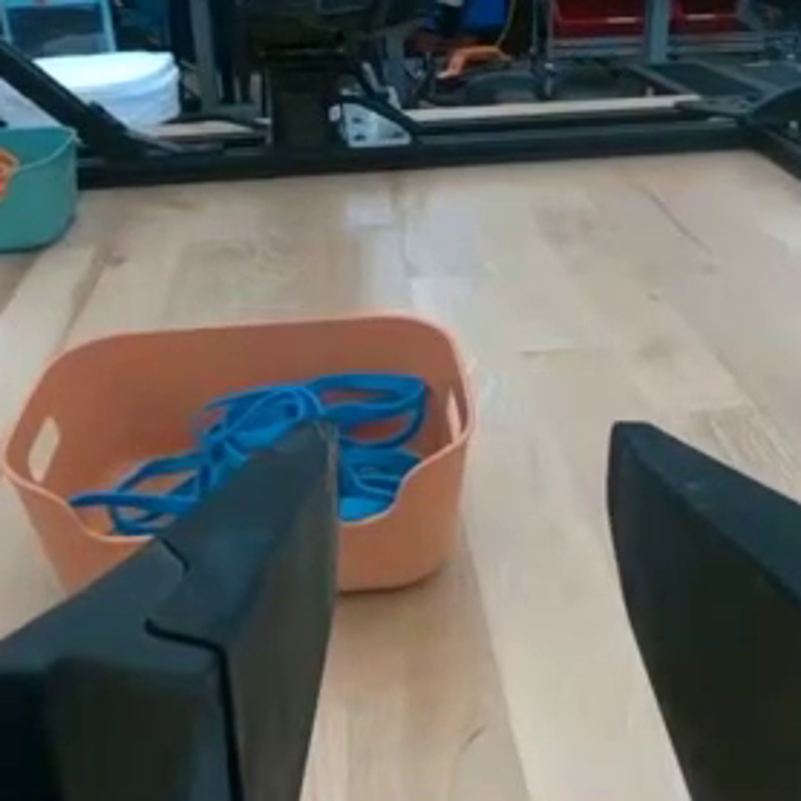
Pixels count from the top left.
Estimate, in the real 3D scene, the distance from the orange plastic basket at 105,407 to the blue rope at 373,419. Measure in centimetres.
10.1 cm
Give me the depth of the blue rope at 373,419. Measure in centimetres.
35.2 cm
